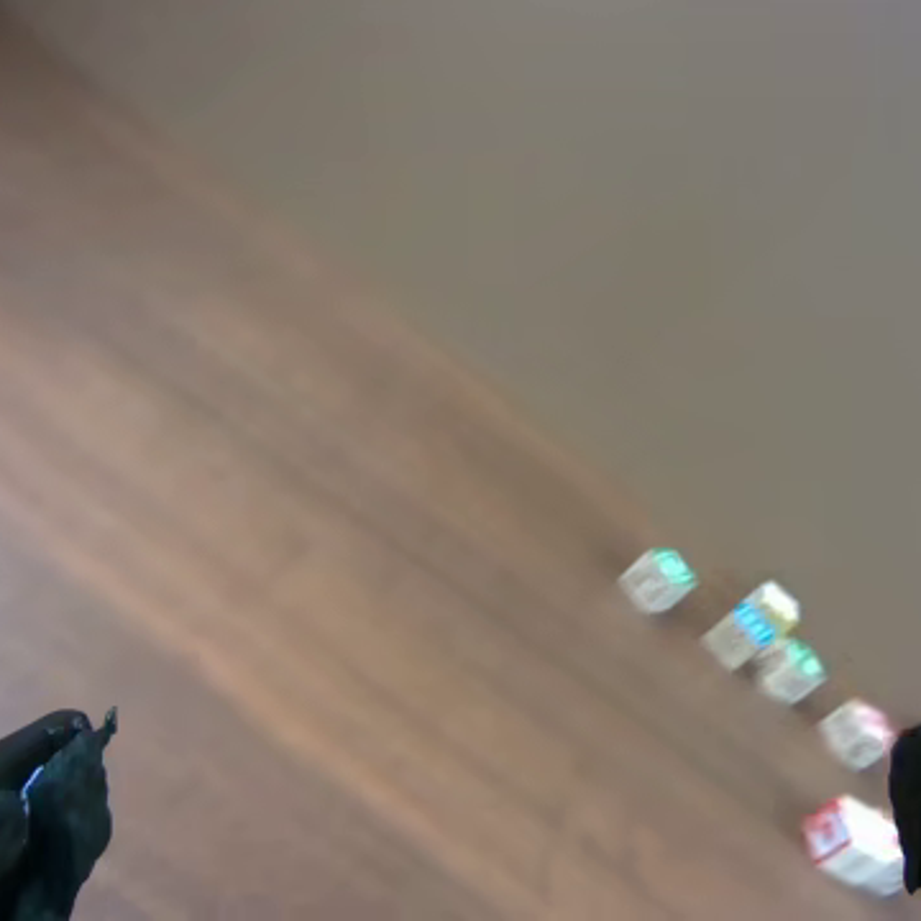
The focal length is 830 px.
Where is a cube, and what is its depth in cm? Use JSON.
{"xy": [658, 579], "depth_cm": 52.8}
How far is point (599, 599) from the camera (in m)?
0.508
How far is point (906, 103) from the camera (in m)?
0.501
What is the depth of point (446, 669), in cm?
37.7
